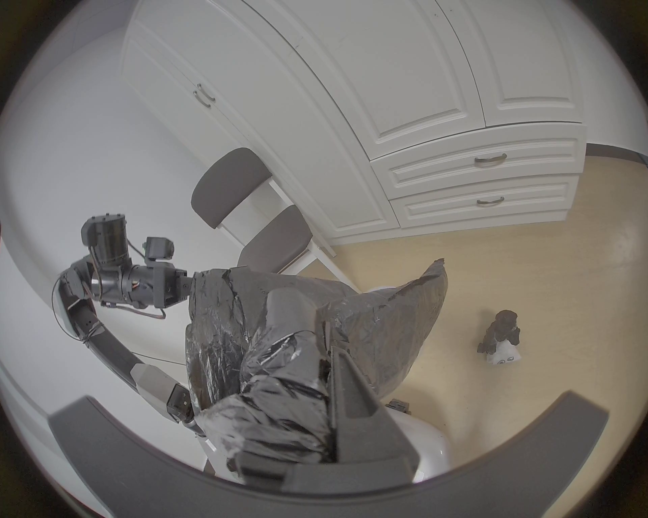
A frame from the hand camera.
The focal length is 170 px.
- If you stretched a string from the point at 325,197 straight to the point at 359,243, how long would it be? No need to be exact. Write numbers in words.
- Thirty-six centimetres.
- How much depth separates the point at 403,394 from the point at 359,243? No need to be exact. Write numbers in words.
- Fifty-six centimetres.
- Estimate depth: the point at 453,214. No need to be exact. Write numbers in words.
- Sixty-two centimetres.
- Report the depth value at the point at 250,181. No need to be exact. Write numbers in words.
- Sixty-nine centimetres.
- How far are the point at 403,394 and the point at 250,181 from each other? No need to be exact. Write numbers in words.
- One hundred one centimetres.
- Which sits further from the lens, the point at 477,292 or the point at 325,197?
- The point at 325,197.
